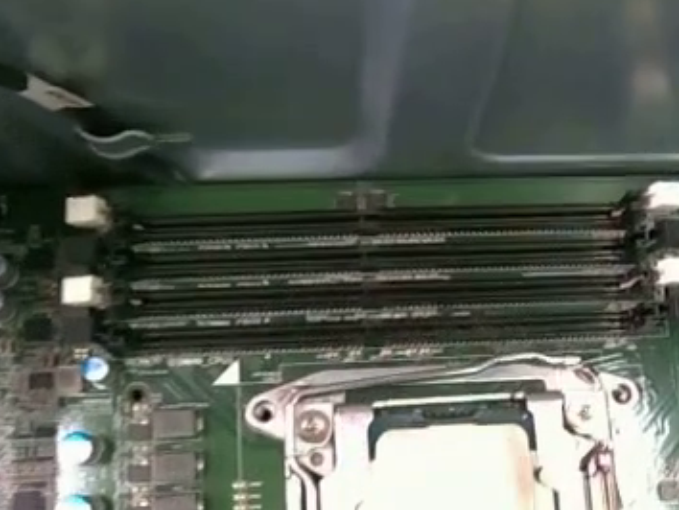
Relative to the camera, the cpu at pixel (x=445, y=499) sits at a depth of 179 millimetres.
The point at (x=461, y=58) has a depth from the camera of 163 millimetres.
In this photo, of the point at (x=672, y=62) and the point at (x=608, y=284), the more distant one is the point at (x=608, y=284).
